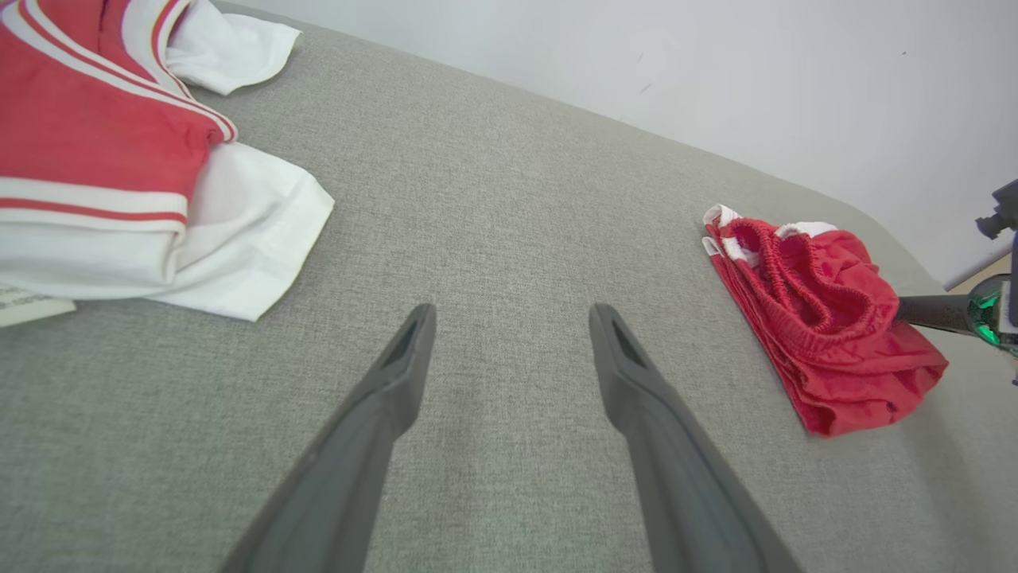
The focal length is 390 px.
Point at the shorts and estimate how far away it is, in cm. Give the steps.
Position in the image: (812, 318)
Edge pixels: (781, 227), (892, 424)
Size in the image = sqrt((892 - 781)^2 + (424 - 227)^2) = 226 px
True size: about 13.1 cm
Depth = focal length * true size / size in the image = 390 * 13.1 / 226 = 22.6 cm
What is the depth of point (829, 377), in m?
0.21
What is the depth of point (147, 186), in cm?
13.0
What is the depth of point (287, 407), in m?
0.14
